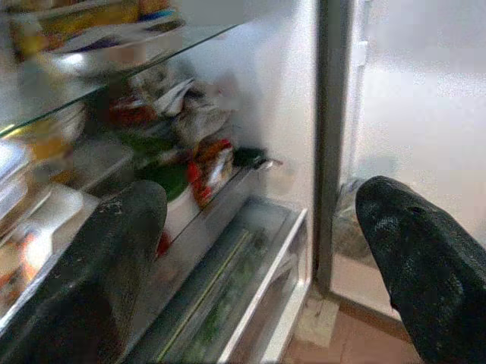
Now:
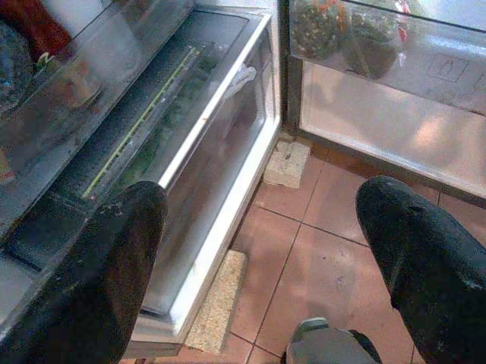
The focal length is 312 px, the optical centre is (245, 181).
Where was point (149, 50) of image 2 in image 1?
[215, 233]
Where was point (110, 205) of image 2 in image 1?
on the gripper
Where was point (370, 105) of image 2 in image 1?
hidden
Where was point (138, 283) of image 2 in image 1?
on the gripper
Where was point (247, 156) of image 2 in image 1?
[282, 315]
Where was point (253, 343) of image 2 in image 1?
out of view
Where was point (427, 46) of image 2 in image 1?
hidden
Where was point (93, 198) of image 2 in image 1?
out of view
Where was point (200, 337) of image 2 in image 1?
out of view
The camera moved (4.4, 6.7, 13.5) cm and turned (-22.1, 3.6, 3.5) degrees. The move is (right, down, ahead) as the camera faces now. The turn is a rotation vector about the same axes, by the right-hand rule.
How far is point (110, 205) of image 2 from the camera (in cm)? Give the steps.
Same point in image 1: it moves with the camera, so can't triangulate
Estimated depth ≈ 7.7 cm
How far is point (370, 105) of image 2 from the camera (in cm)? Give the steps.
Same point in image 1: hidden, so can't triangulate
Estimated depth ≈ 56.5 cm
